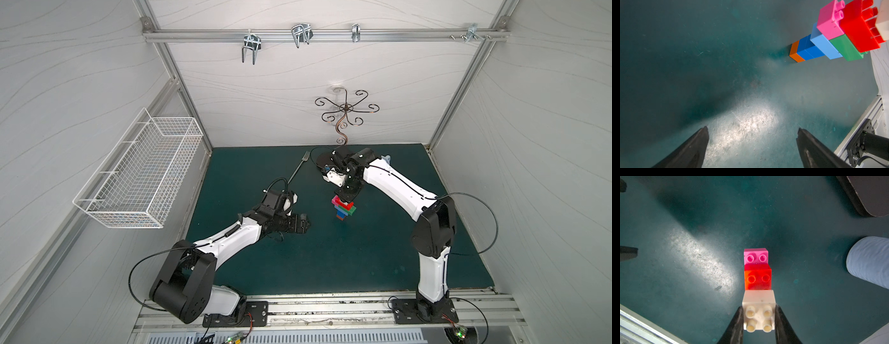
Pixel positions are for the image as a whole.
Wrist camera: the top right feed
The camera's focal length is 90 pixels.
Q: From the tips of the fingers, how far forward along the approach axis is the light blue block near (823, 43)?
A: around 9.1 centimeters
Q: In the camera on the hand, the light blue block near (823, 43) is how much up or down from the gripper center line?
A: up 7.2 centimeters
Q: Should you shift left or right to be lined up with the light blue block near (823, 43)?
A: right
